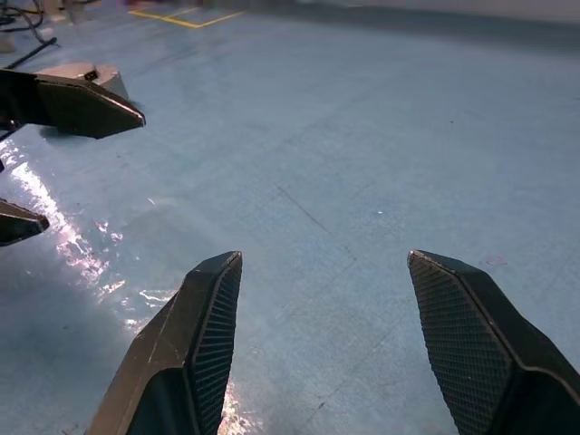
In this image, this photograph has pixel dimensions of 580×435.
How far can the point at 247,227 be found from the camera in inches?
9.00

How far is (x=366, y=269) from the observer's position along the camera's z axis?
0.642 ft

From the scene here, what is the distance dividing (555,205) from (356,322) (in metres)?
0.162

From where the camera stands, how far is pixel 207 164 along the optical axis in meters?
0.290

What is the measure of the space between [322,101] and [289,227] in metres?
0.193

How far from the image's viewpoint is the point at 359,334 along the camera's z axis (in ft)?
0.541

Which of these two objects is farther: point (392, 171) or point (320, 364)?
point (392, 171)

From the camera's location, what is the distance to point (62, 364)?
0.163 metres

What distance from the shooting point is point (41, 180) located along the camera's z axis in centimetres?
28.6

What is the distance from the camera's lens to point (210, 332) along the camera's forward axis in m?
0.072

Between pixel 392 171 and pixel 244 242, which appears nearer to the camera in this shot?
pixel 244 242

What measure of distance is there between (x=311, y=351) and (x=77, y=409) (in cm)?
10.0

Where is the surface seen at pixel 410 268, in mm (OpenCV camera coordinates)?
(38, 15, 106)

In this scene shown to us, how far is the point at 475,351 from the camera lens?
70mm

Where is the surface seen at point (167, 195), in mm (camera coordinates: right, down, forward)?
(-86, -17, 261)

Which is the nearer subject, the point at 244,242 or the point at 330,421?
the point at 330,421

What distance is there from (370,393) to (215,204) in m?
0.156

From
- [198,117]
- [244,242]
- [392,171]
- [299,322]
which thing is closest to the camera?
[299,322]

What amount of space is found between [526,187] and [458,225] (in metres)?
0.069

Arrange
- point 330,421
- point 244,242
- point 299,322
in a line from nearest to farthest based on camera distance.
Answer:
point 330,421 < point 299,322 < point 244,242

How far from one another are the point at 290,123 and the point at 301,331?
0.218 metres

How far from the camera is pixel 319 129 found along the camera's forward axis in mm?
324

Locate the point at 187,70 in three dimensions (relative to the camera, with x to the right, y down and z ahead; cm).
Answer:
(-13.1, -20.0, 47.8)
